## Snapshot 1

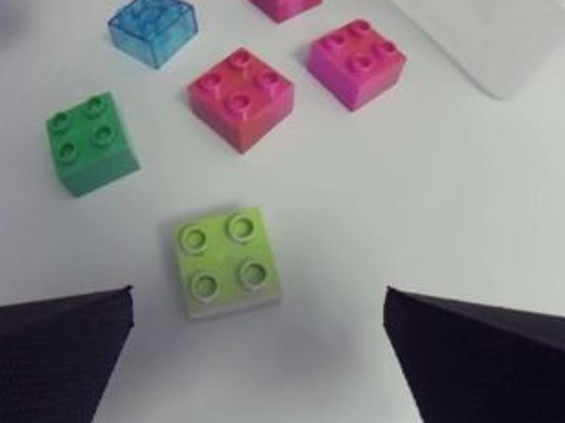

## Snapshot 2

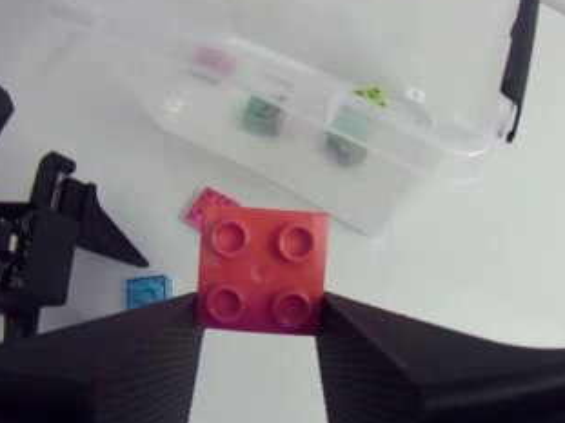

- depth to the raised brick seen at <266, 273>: 9.9 cm
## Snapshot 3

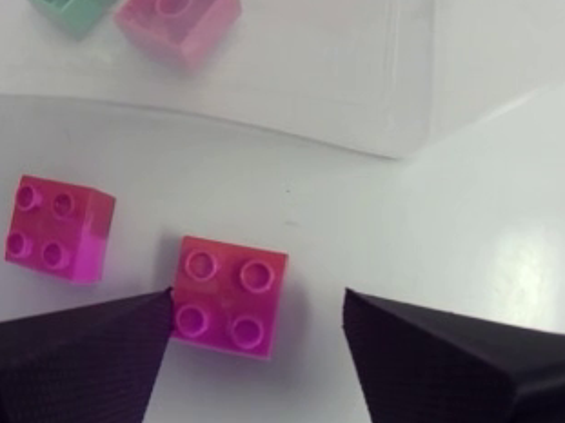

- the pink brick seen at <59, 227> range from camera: 12.3 cm
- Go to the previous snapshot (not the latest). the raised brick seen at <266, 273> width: 3.0 cm
